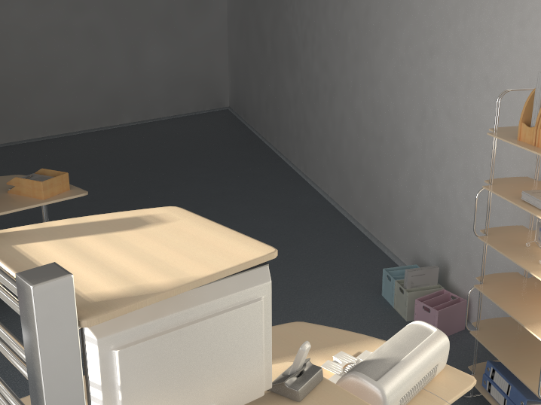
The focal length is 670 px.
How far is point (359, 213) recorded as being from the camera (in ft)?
18.6

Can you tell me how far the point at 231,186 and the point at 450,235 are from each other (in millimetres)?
3028

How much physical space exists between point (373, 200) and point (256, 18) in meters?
4.04

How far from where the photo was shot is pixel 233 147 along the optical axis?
828cm

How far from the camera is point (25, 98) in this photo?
8474 mm

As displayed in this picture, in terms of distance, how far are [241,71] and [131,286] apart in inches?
337

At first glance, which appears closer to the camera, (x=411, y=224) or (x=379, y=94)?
(x=411, y=224)

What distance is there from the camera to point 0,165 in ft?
24.9

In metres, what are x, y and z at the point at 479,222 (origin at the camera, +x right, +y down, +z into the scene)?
(1.21, 0.11, 3.86)

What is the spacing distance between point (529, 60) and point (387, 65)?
65.4 inches

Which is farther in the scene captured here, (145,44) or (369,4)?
(145,44)

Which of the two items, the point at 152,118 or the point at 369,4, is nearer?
the point at 369,4

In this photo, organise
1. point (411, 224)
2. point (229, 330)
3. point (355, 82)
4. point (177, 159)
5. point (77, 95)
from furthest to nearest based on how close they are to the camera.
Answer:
point (77, 95) > point (177, 159) > point (355, 82) > point (411, 224) > point (229, 330)

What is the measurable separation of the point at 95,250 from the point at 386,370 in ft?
3.45

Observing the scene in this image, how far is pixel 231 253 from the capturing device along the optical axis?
57.5 inches

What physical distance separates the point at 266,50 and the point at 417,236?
13.8 ft

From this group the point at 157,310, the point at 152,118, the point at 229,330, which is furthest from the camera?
the point at 152,118

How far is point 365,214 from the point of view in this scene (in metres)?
5.54

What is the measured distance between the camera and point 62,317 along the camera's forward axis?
1160 mm

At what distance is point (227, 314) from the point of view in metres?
1.70

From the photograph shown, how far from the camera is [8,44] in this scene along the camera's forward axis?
8169 mm

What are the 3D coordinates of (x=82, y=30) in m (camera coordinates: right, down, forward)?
(-2.48, -2.27, 8.75)

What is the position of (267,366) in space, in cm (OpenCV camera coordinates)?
(-1, 45, 186)
